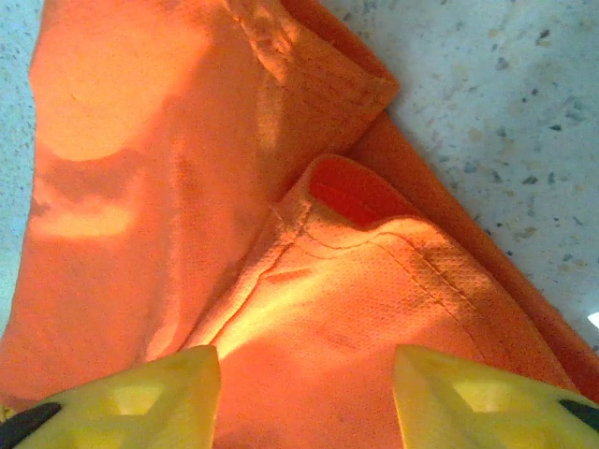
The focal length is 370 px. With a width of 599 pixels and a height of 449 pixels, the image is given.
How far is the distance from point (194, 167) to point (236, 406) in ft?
0.391

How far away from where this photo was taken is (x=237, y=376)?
0.169m

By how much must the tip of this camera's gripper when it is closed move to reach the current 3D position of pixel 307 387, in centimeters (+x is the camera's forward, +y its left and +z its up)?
(5.7, -0.1, -3.1)

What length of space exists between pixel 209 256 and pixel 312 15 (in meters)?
0.093

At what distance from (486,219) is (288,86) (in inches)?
2.47

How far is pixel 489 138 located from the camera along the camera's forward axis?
3.33 inches

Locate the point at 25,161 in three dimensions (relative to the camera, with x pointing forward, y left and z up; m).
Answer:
(0.219, 0.166, 0.040)

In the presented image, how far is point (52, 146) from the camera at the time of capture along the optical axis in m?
0.173

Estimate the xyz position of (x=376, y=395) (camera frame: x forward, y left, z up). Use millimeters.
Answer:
(130, -27, -60)

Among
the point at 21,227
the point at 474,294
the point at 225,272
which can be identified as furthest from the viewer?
the point at 21,227

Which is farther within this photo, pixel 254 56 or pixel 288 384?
pixel 288 384

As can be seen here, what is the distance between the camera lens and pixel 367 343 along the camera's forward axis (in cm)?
12.1

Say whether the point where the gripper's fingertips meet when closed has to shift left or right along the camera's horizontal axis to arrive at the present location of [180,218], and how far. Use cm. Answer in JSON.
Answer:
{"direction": "left", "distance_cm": 5.0}

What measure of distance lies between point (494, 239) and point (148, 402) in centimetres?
8.7

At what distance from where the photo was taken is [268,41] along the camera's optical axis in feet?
0.331

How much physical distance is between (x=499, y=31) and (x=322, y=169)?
0.160 ft

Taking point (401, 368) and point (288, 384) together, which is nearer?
point (401, 368)

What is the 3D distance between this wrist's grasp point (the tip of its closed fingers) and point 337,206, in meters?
0.041

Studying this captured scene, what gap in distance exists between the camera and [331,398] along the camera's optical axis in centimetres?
14.5

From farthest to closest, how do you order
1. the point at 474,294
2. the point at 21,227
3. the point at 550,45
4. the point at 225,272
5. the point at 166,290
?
the point at 21,227 → the point at 166,290 → the point at 225,272 → the point at 474,294 → the point at 550,45

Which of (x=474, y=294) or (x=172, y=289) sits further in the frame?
(x=172, y=289)

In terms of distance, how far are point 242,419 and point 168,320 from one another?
6.3cm

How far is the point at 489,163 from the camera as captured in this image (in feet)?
0.284

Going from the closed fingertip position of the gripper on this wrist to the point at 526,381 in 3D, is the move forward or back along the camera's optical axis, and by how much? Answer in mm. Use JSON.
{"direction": "back", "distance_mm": 23}

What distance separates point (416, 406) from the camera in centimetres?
7.6

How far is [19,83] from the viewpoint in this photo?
0.189 meters

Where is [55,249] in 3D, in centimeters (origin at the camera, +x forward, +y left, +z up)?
(21.8, 14.7, -1.3)
